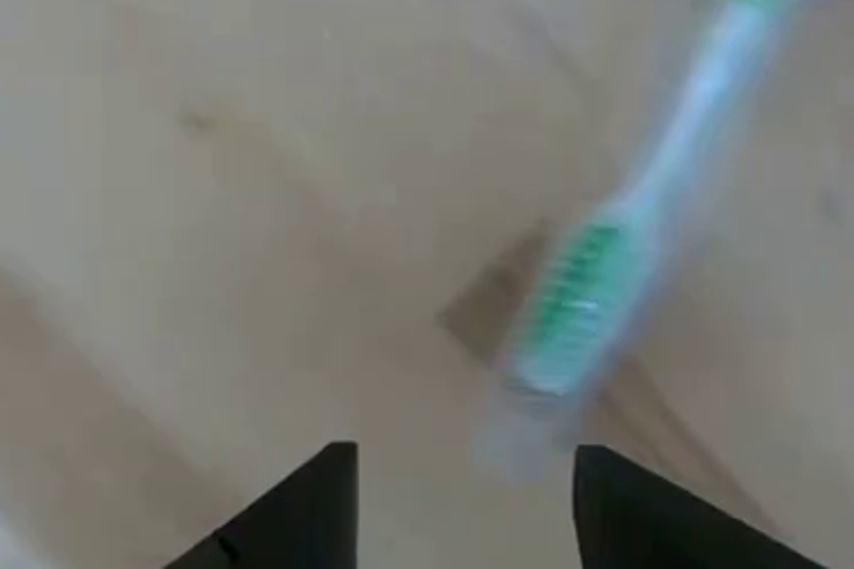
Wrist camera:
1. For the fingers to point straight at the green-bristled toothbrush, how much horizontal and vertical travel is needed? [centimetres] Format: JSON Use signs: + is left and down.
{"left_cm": -2.6, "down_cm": -2.5}
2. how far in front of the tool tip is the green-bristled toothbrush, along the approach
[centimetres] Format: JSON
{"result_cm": 2.7}
